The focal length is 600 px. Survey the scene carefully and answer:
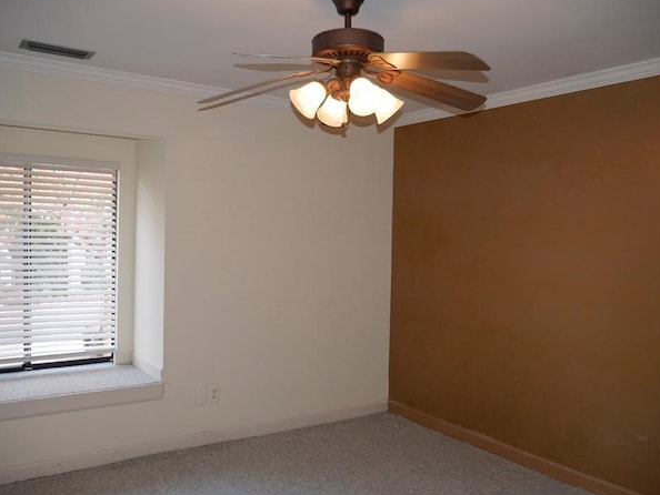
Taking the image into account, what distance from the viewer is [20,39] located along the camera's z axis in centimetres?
298

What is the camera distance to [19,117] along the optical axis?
11.0ft

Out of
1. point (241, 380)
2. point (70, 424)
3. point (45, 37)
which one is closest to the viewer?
point (45, 37)

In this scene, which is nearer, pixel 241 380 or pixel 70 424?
pixel 70 424

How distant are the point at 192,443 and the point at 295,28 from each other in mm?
2703

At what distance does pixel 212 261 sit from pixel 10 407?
1433 mm

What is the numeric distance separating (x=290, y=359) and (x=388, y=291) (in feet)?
3.29

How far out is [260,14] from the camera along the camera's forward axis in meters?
2.57

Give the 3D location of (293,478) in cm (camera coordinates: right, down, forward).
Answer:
(-21, 136, 349)

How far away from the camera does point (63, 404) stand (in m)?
3.48

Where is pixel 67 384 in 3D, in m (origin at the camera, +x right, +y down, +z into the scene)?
(-1.62, 0.85, 3.69)

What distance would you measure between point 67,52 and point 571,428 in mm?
3550

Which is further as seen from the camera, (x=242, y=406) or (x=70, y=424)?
(x=242, y=406)

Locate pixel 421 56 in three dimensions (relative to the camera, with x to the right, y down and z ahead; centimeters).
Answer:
(30, -63, 197)

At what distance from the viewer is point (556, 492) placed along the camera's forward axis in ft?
11.1

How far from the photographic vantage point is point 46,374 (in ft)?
12.8

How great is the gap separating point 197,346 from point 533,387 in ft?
7.16

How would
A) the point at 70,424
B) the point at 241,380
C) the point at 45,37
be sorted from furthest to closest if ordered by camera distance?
the point at 241,380 → the point at 70,424 → the point at 45,37

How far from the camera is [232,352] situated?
4.09 meters

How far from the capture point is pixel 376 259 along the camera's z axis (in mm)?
4722

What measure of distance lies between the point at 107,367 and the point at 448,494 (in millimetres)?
2433

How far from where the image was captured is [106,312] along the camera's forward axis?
13.9 ft
